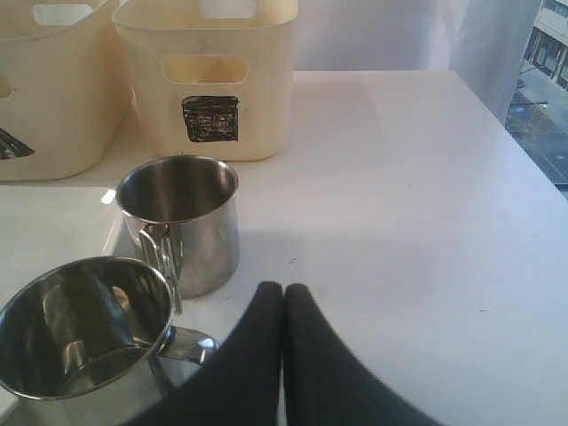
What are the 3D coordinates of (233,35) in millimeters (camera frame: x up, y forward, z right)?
(153, 421, -47)

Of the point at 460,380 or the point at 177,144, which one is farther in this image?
the point at 177,144

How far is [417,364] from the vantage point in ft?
0.973

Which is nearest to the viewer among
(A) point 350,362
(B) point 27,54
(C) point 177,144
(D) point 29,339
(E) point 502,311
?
(A) point 350,362

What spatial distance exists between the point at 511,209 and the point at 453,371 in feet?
0.691

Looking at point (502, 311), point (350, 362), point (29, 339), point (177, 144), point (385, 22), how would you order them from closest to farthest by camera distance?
point (350, 362) → point (29, 339) → point (502, 311) → point (177, 144) → point (385, 22)

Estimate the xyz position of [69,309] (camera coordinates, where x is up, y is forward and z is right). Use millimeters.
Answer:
(-71, 277, -134)

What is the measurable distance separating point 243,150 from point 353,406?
458mm

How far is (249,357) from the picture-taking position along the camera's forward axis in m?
0.081

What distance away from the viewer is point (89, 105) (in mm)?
492

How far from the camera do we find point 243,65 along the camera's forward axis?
1.535ft

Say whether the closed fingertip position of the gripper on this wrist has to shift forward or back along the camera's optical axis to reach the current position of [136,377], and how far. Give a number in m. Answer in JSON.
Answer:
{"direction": "forward", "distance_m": 0.091}

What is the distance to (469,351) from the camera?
30.4 cm

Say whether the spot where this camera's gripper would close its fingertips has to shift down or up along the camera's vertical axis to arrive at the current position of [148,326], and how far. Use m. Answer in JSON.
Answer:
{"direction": "down", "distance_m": 0.054}

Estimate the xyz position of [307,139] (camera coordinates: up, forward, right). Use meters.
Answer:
(0.073, 0.568, 0.032)

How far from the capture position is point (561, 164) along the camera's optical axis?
156.4cm

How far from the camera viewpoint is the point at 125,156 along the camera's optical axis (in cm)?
54.6

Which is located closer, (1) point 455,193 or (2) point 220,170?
(2) point 220,170

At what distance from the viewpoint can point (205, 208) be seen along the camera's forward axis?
38.5 centimetres

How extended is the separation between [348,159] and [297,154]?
0.062 meters

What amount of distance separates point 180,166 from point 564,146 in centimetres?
161.9

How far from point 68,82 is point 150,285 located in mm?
291

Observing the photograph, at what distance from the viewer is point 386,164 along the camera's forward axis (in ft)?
1.680

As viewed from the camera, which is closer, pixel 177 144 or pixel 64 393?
pixel 64 393

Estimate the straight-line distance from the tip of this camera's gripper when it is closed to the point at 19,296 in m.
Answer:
0.199

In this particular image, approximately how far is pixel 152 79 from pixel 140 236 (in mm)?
218

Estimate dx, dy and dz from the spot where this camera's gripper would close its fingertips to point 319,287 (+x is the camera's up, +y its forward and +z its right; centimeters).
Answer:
(-4.4, 23.7, 3.0)
